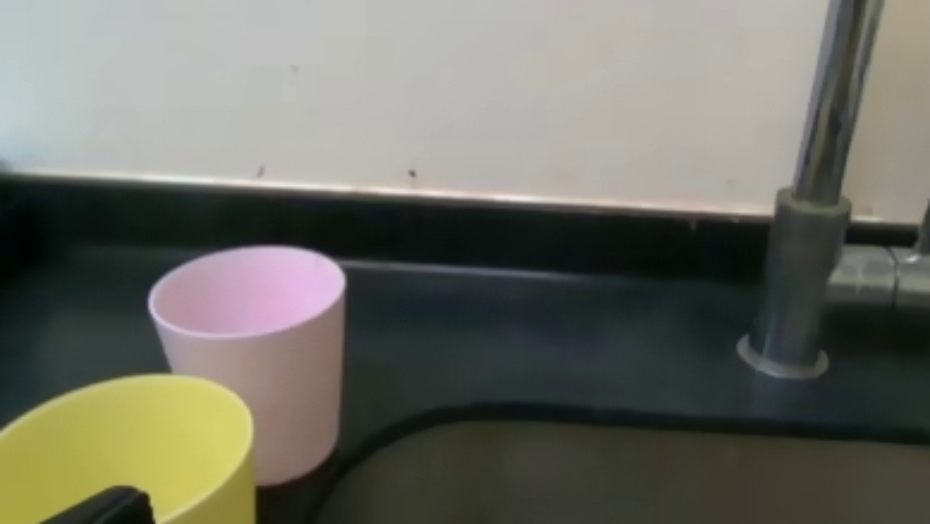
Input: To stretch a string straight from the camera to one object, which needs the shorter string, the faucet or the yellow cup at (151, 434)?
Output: the yellow cup
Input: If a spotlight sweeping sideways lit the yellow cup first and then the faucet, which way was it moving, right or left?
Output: right
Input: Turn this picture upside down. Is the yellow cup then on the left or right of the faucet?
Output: right
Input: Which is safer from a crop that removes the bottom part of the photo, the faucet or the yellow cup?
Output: the faucet
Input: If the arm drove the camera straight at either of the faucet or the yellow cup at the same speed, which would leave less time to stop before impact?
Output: the yellow cup
